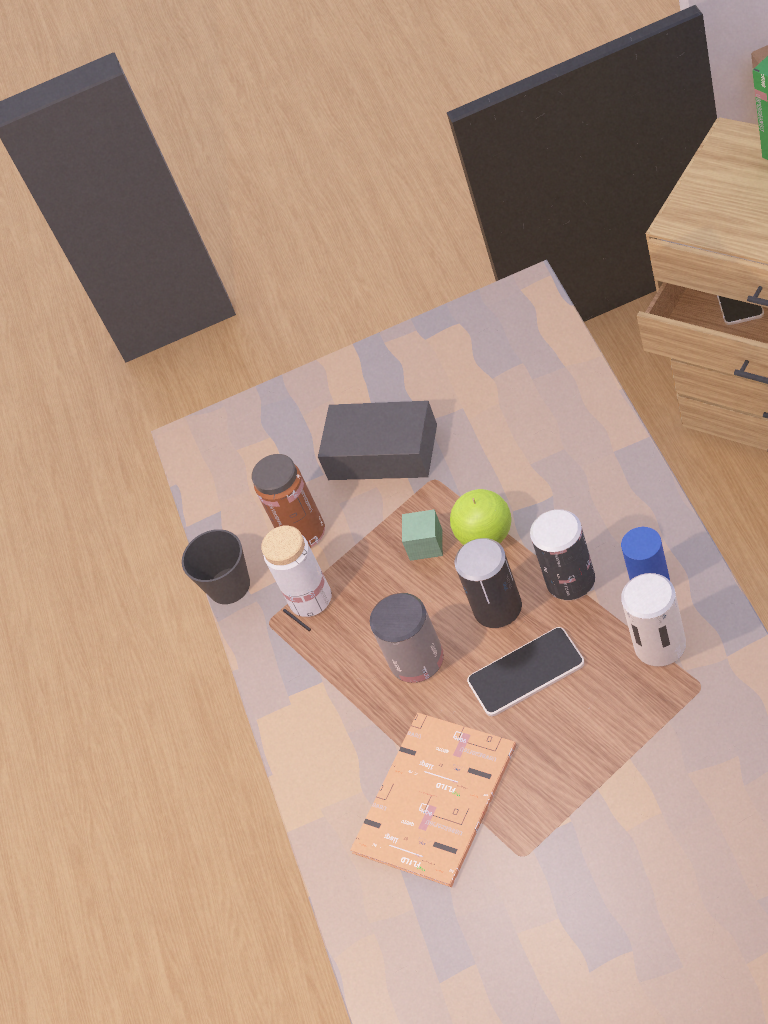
> What depth does the camera see the phone seen at (525,671) at? [feet] Number only.
7.6
> Along the viewing direction, how far away is the cube seen at (422,535)? [feet] Number only.
8.0
> Which is farther away in this picture, the surface at (198,750) or the can seen at (654,619)?
surface at (198,750)
> dist the can seen at (654,619) to the book seen at (434,799)? [feet] Number only.
1.2
> Need depth of the book seen at (434,799) from the camera. [feet] Number only.
7.3
> what is distance between the cube seen at (422,535) and the phone seen at (525,671)
[feet] Number only.
0.8
